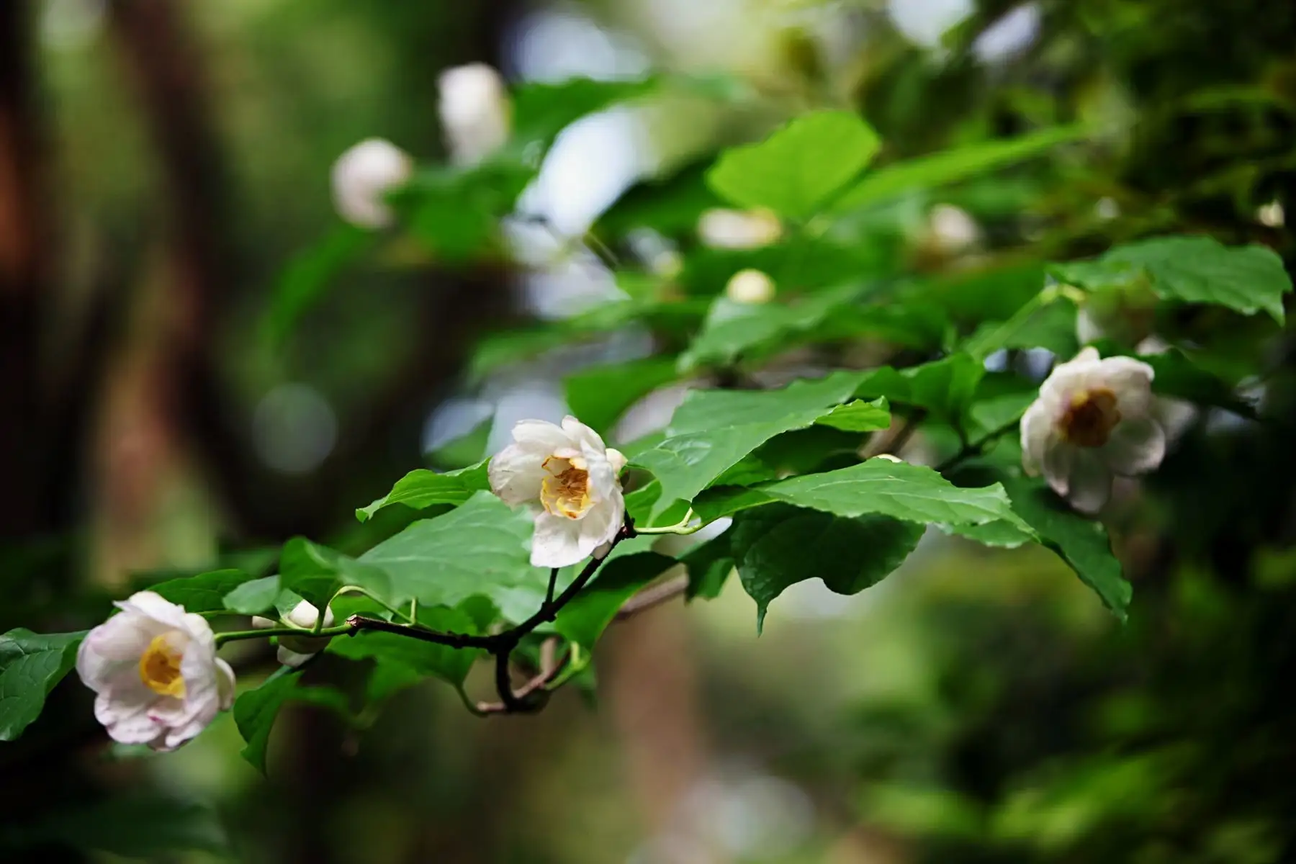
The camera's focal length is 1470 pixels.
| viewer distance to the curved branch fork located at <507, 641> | 45cm |
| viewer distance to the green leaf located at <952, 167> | 59cm |
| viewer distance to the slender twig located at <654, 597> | 54cm |
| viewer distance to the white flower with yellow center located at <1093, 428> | 49cm |
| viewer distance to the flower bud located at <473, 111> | 77cm |
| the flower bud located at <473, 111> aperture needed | 4cm |
